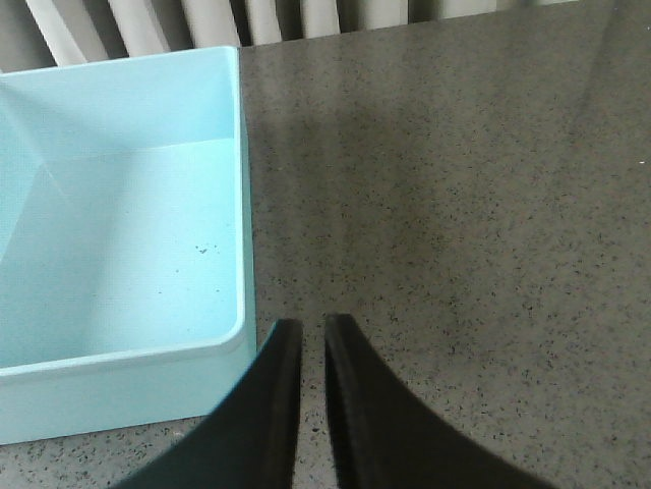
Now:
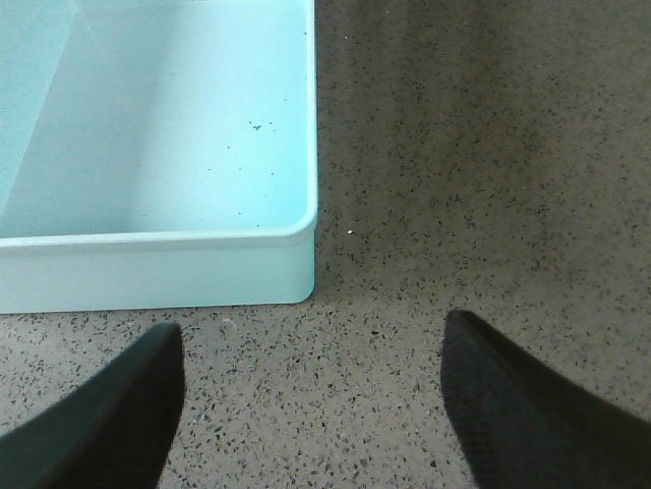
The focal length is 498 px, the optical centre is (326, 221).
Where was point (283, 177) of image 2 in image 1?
[227, 293]
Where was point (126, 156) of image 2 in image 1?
[83, 288]
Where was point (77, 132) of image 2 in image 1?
[38, 271]
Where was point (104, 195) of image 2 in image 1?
[61, 326]
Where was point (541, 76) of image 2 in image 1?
[442, 189]
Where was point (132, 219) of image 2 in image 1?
[88, 346]
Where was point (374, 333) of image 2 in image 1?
[315, 430]
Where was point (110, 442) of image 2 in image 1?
on the gripper
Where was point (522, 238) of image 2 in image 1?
[438, 328]
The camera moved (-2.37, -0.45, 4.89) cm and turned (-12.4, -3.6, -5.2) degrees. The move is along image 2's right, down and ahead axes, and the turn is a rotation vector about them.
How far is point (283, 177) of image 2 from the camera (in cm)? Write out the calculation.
Same point in image 1: (227, 293)
Lens distortion: small
With the camera's turn undone = (227, 293) rotated by (12.4, 3.6, 5.2) degrees = (259, 177)
Shift in x = 259 − 283 = -24 px
Pixels from centre = 259 − 326 = -67 px
Depth = (focal length × move right − pixels from centre × move ahead) ÷ shift = (498 × (-2.37) − (-67) × 4.89) ÷ (-24) = (-1180.26 − (-327.63)) ÷ (-24) = -852.63 ÷ (-24) = 35.5 cm
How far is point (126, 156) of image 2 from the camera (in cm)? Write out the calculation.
Same point in image 1: (83, 288)
Lens distortion: small
With the camera's turn undone = (83, 288) rotated by (12.4, 3.6, 5.2) degrees = (121, 159)
Shift in x = 121 − 126 = -5 px, too small to triangulate
Estimated depth ≈ 37.3 cm
